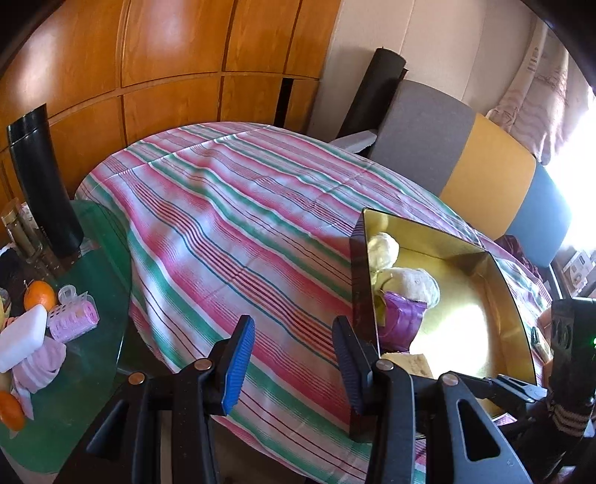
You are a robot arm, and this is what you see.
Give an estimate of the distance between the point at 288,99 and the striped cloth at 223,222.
Close to 0.992m.
